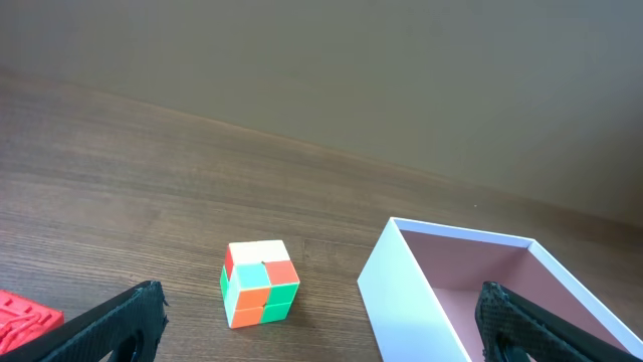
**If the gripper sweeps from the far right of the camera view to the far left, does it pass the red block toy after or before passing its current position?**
after

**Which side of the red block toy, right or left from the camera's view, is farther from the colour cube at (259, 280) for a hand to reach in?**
left

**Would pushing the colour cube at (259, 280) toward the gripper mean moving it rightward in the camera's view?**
yes

